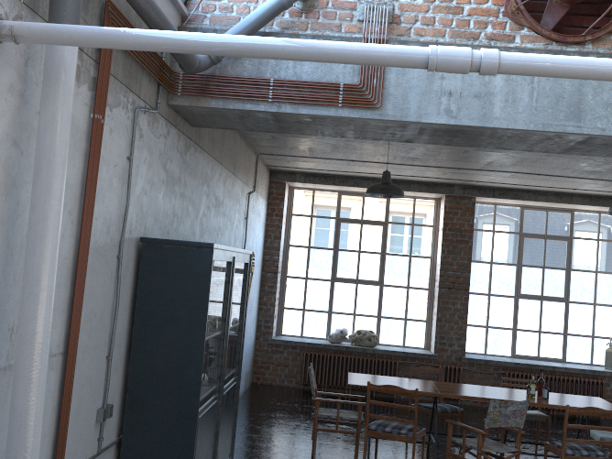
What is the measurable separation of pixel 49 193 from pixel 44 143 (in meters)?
0.23

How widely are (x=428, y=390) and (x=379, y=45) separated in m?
6.66

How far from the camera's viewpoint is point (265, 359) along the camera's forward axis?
14866 millimetres

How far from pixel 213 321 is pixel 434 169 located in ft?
23.6

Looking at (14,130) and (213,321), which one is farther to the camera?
(213,321)

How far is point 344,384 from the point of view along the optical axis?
14.8m

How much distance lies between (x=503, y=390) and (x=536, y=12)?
486 centimetres

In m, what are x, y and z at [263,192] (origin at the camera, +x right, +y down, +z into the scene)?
(-0.74, -0.64, 14.15)

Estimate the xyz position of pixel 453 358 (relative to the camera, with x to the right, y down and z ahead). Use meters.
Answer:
(2.62, 2.30, 14.69)

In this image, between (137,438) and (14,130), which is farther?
(137,438)

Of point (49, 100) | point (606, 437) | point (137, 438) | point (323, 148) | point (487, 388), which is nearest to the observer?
point (49, 100)

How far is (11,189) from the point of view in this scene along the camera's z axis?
3829 millimetres

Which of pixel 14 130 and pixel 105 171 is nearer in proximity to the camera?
pixel 14 130

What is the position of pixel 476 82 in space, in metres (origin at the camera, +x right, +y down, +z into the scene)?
(1.38, -1.18, 6.55)

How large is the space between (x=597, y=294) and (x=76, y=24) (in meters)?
13.5

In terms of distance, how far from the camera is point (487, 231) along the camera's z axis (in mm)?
15506

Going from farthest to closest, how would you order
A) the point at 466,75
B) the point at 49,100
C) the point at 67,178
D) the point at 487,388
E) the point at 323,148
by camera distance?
the point at 323,148 → the point at 487,388 → the point at 466,75 → the point at 67,178 → the point at 49,100

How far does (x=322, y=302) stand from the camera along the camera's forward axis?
1564 cm

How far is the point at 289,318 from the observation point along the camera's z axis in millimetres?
15663

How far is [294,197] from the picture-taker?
1578 cm

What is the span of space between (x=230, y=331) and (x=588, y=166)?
6.17 metres

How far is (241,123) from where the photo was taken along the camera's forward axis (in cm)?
733

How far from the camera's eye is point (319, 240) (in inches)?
618
